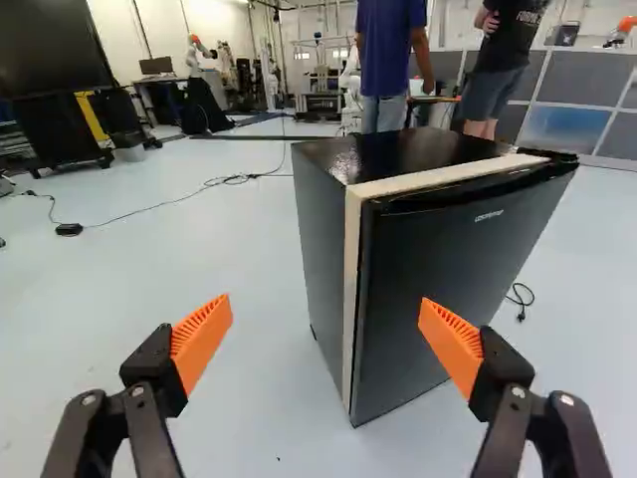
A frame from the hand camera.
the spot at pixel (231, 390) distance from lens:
0.86 meters
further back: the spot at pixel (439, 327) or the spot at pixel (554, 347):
the spot at pixel (554, 347)
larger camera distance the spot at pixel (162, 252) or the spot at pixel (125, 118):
the spot at pixel (125, 118)
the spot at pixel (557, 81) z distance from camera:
2.57 meters
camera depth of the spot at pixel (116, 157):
3.50 meters
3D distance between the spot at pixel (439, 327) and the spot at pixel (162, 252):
1.83 meters
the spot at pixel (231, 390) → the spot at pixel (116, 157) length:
4.26 meters
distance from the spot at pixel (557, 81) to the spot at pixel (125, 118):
5.39 meters
